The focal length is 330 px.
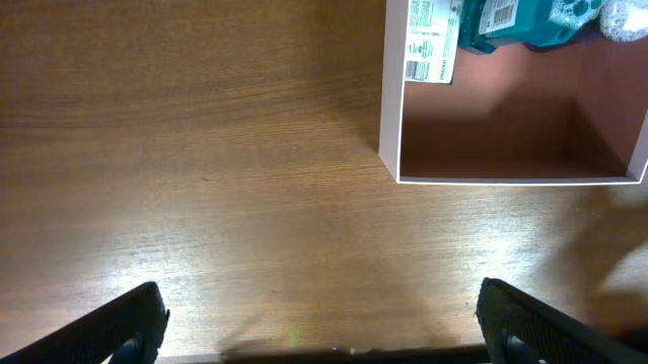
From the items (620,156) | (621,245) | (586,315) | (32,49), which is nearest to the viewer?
(620,156)

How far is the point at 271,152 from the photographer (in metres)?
0.346

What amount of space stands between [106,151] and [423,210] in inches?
13.63

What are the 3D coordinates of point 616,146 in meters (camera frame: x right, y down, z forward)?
(0.246, -0.030, 0.273)

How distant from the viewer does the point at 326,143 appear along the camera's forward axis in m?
0.342

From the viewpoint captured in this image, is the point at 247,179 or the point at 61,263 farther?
the point at 61,263

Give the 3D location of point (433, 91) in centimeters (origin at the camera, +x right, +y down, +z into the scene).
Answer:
(10.8, -8.9, 32.3)

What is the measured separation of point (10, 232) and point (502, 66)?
0.565 metres

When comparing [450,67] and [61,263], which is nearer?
[450,67]

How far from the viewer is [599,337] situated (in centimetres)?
6.1

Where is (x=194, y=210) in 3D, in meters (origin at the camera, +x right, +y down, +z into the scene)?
(-0.145, 0.032, 0.367)

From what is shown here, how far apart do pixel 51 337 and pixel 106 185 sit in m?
0.350

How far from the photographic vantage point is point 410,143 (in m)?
0.338

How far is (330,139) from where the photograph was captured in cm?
34.0

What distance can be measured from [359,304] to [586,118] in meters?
0.310

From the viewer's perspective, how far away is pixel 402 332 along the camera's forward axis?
0.415 m

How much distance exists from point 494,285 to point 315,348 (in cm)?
39.0

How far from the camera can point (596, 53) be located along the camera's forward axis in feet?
0.967

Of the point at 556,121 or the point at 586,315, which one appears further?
the point at 586,315

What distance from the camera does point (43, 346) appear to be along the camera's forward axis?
0.198 feet

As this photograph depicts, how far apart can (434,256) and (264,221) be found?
0.200m

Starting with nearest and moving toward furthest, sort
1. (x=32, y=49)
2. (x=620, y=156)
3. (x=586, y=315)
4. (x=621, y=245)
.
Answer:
(x=620, y=156) → (x=32, y=49) → (x=621, y=245) → (x=586, y=315)

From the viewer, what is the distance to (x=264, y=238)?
1.236ft
